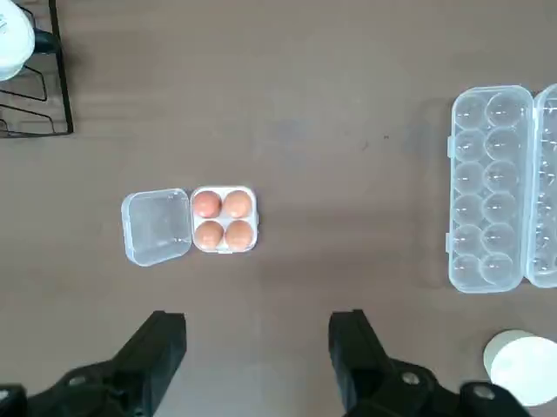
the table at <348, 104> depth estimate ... 51.4 cm
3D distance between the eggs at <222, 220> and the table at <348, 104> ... 26.3 cm
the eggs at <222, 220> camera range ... 52.3 cm
